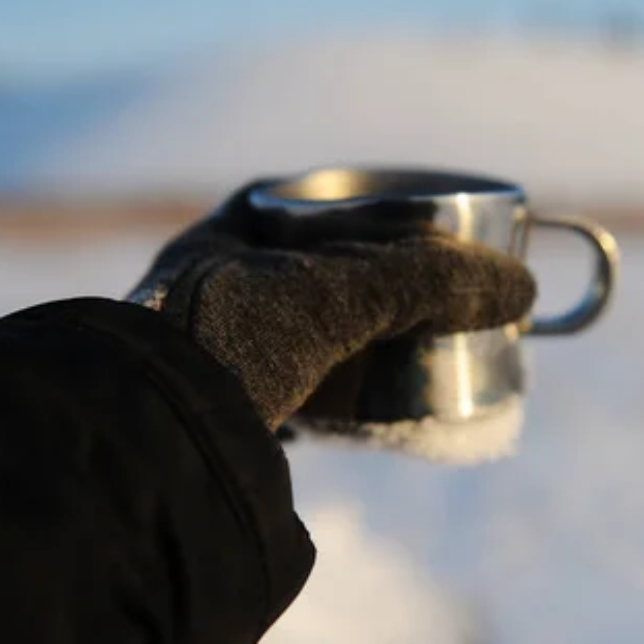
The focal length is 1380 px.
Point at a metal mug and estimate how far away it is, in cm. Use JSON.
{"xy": [427, 359], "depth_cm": 44.0}
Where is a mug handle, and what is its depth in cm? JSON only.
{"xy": [597, 278], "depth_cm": 49.5}
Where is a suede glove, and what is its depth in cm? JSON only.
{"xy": [319, 297], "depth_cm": 40.4}
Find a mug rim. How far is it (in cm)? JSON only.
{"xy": [373, 177], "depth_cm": 50.7}
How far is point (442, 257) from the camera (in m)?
0.427
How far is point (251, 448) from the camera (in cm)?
33.4
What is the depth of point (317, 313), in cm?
40.3
